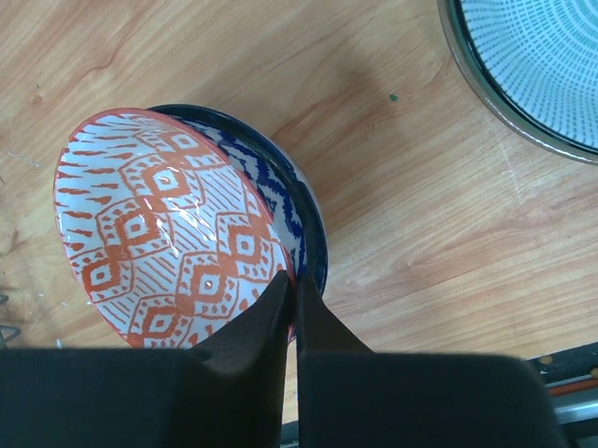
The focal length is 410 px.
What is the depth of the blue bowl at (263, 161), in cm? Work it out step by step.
Real size ~ 7.2 cm
Opposite edges: (195, 105), (328, 256)
Size in the image = sqrt((328 - 195)**2 + (256 - 105)**2) = 201 px
Distance = focal length * real size / size in the image = 410 * 7.2 / 201 = 14.7 cm
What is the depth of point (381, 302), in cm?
22.4
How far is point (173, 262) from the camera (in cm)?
18.6
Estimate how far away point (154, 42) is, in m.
0.212
